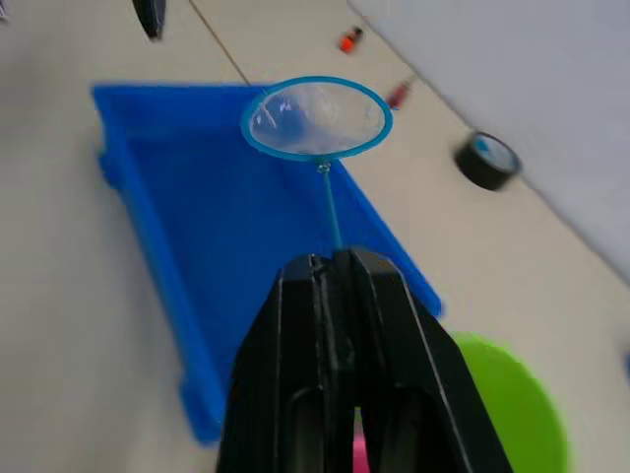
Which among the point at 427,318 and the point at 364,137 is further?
the point at 364,137

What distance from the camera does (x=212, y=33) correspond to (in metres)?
0.56

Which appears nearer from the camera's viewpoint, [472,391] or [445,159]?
[472,391]

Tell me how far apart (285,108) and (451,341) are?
6.84 inches

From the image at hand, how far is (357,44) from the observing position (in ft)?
2.32

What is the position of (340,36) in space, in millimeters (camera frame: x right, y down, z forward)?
(47, -365, 711)

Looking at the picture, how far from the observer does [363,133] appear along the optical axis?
19.5cm

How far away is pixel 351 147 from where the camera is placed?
0.19 metres

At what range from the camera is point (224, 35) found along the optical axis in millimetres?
568

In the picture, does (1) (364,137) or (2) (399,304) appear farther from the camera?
(1) (364,137)

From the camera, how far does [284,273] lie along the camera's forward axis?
0.07 m

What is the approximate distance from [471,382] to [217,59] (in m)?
0.56

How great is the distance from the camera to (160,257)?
9.88 inches

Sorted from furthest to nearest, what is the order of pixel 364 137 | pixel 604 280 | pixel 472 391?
1. pixel 604 280
2. pixel 364 137
3. pixel 472 391

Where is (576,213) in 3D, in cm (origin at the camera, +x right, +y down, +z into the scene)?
(42.9, -3.4, 62.6)

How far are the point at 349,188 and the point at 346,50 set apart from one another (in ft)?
1.43

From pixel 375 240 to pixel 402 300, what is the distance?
10.31 inches

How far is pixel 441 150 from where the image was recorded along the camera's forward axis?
60.4 cm

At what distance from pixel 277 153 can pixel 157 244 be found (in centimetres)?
11.1

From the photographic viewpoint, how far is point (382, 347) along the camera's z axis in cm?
6.1

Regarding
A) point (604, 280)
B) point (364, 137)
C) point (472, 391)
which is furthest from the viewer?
point (604, 280)

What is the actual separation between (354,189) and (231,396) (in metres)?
0.29

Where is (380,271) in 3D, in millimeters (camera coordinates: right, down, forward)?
(13, 7, 74)
